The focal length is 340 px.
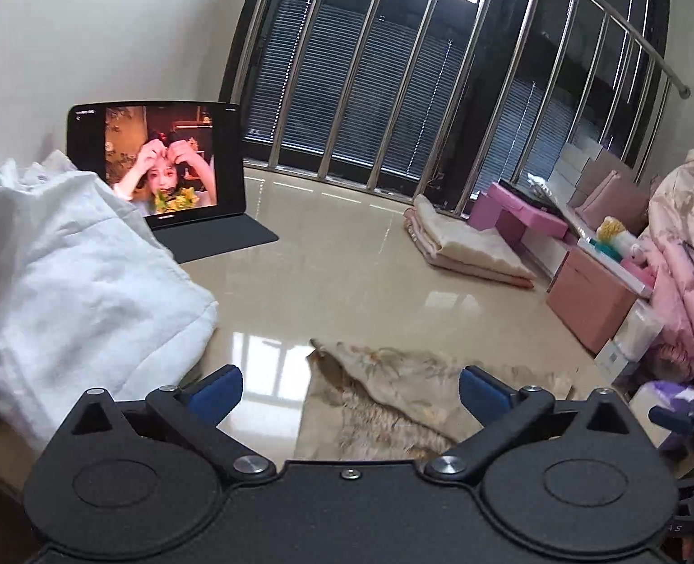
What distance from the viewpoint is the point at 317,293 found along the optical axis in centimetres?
40.9

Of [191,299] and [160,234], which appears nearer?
[191,299]

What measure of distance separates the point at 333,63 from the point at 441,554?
91.3cm

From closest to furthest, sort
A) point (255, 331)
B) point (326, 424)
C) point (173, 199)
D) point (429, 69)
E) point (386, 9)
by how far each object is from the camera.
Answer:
point (326, 424) → point (255, 331) → point (173, 199) → point (386, 9) → point (429, 69)

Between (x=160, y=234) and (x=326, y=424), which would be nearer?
(x=326, y=424)

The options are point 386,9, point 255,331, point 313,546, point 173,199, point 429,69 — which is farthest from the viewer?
point 429,69

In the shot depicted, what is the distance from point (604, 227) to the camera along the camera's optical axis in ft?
1.685

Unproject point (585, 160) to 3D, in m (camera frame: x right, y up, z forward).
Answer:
(0.600, 0.310, 0.656)

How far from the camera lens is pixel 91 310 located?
0.183 meters

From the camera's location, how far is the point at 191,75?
64.8 cm

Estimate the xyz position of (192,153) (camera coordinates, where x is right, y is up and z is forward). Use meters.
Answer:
(-0.232, 0.194, 0.443)

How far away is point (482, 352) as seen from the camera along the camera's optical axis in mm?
390

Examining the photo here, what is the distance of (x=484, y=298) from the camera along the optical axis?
52.1 cm

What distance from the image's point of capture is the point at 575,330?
49.7 cm

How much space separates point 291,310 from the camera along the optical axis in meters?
0.367

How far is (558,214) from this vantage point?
0.692m

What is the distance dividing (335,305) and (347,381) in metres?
0.122

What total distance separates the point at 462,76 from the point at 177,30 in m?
0.673

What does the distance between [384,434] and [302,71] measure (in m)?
0.833

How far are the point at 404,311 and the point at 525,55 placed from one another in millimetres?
851

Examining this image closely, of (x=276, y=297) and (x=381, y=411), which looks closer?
(x=381, y=411)

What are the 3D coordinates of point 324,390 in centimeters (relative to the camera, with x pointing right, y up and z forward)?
(-1.9, -9.2, 27.7)

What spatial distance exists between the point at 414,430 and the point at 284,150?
2.556 feet
